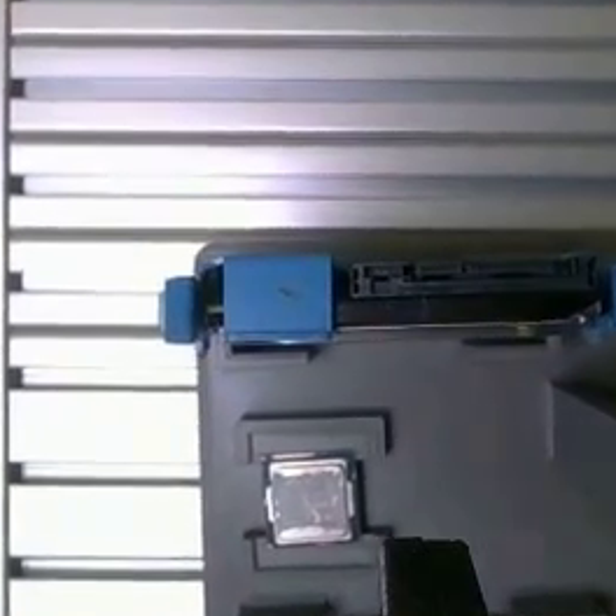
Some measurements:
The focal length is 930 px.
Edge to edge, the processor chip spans 0.035 metres.
